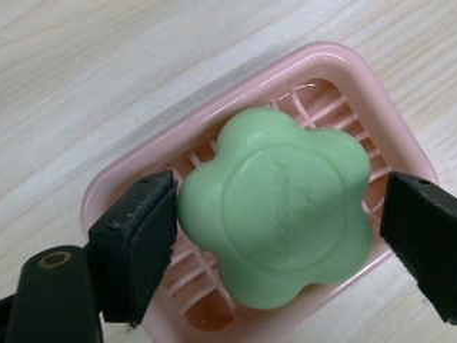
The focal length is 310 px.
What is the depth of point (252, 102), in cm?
11.9
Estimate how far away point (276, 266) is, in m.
0.09
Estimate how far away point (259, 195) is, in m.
0.09
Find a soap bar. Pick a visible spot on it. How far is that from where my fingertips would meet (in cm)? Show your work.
Where the fingertips would meet: pixel (279, 192), depth ≈ 11.4 cm
Soap bar: pixel (270, 212), depth ≈ 9.3 cm
Ahead = object depth - fingertip depth = 9.3 - 11.4 = -2.1 cm
Right of the fingertips ≈ -0.4 cm
Down from the fingertips ≈ 0.5 cm
Total distance = √(ahead² + right² + down²) = √((-2.1)² + (-0.4)² + 0.5²) = 2.2 cm
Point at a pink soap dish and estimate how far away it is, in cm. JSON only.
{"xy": [319, 85], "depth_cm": 13.5}
